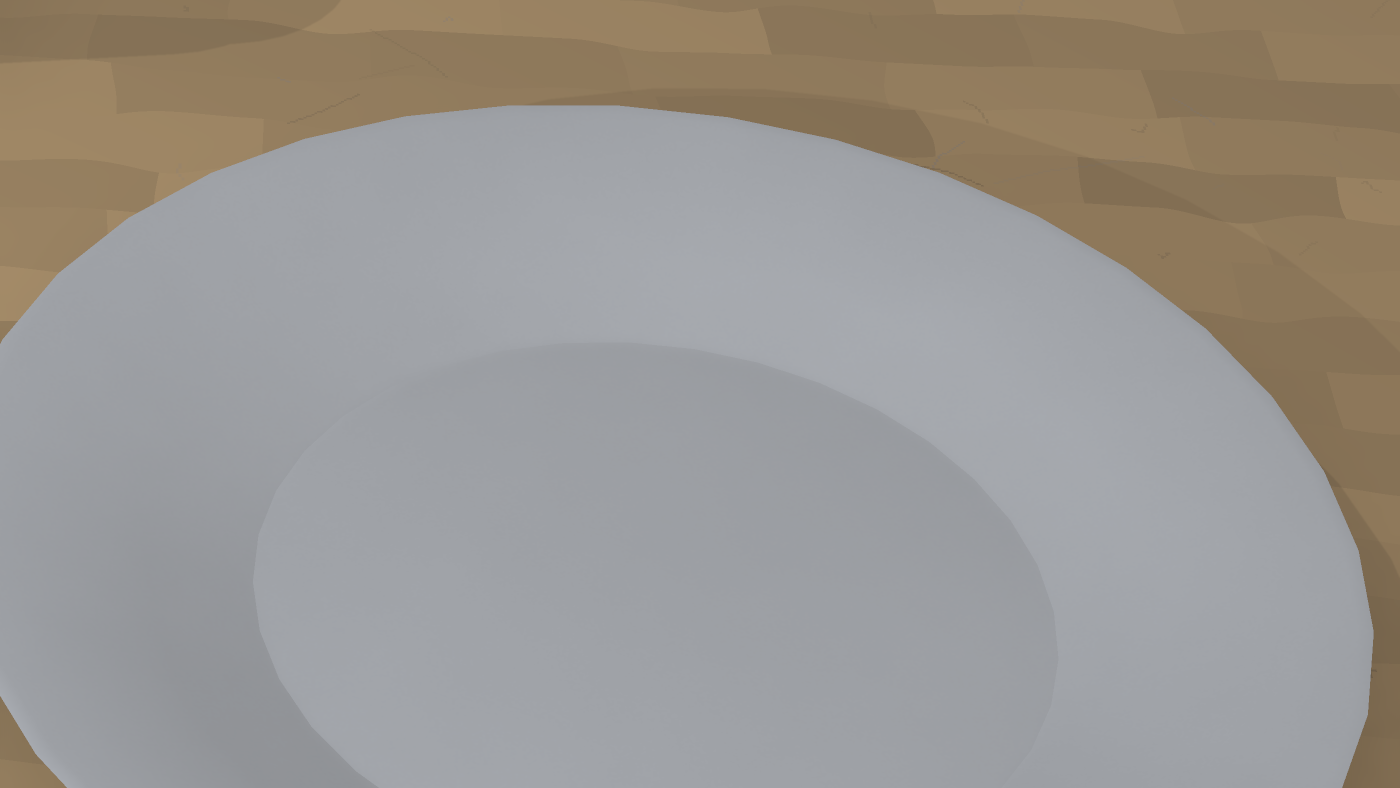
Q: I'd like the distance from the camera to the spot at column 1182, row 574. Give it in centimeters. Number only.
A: 78.0
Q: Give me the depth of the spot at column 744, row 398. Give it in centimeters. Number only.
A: 81.5
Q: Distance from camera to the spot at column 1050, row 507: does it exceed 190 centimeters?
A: no
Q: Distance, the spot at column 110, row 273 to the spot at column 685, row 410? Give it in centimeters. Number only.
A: 11.2
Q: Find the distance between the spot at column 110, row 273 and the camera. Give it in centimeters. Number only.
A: 79.3
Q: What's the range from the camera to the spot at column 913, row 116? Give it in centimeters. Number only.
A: 90.3
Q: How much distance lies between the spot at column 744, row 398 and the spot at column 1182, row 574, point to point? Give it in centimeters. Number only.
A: 9.4
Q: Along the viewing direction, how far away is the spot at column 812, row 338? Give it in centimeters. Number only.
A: 82.8
